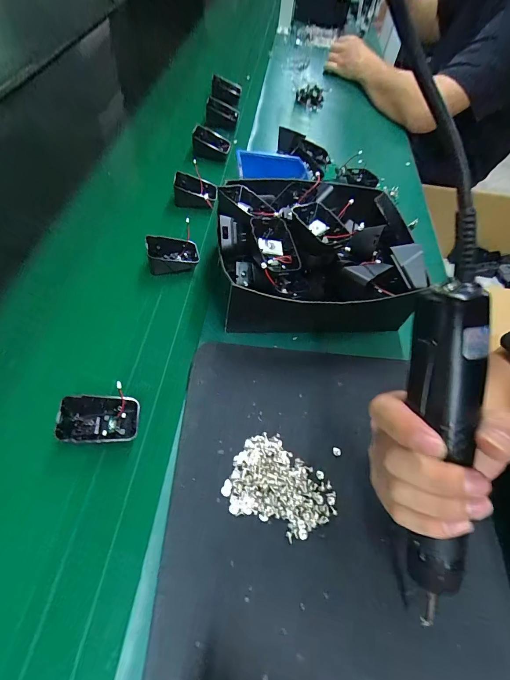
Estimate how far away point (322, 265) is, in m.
0.360
